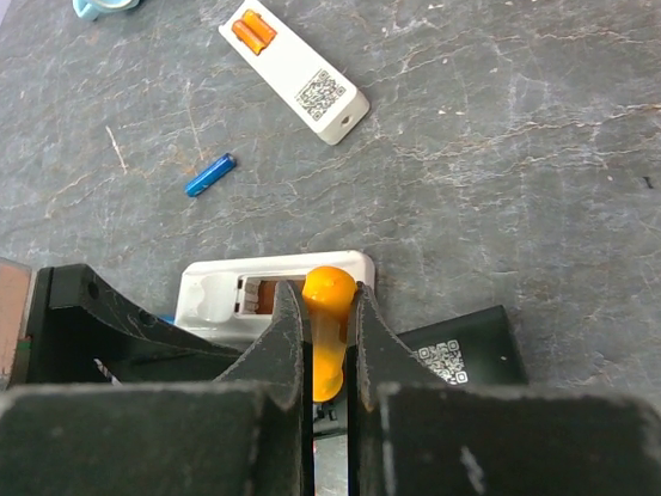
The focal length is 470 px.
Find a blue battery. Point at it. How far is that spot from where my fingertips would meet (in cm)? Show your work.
Where the fingertips would meet: at (331, 295), depth ≈ 14.9 cm
Blue battery: at (214, 172), depth ≈ 32.3 cm
Forward = object depth - fingertip depth = 32.3 - 14.9 = 17.4 cm
Right of the fingertips ≈ -8.4 cm
Down from the fingertips ≈ -6.4 cm
Straight-line distance = sqrt(forward^2 + right^2 + down^2) = sqrt(17.4^2 + (-8.4)^2 + (-6.4)^2) = 20.4 cm
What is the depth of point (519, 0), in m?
0.254
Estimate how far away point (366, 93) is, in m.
0.288
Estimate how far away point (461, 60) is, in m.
0.261
